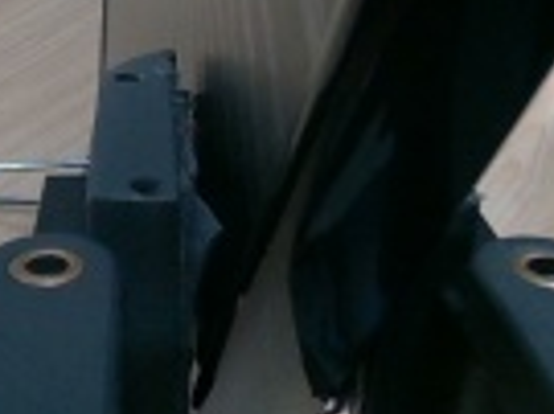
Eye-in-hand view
Q1. hey which is further back, the surface at (219, 22) or the surface at (482, 149)
Answer in JSON.
A1. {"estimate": "surface at (219, 22)"}

Q2. hey which is further back, the surface at (272, 411) or the surface at (400, 157)
Answer in JSON.
A2. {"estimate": "surface at (272, 411)"}

Q3. Find the depth of the surface at (535, 26). (Unit: centimetres) Answer in JSON.
A3. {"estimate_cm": 5.8}

Q4. What distance separates the surface at (285, 112) from the camera, in centimetres? Answer in JSON.
A4. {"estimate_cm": 7.5}

Q5. Distance of the surface at (80, 260) from the lens, in centimetres? Answer in JSON.
A5. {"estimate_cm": 7.8}

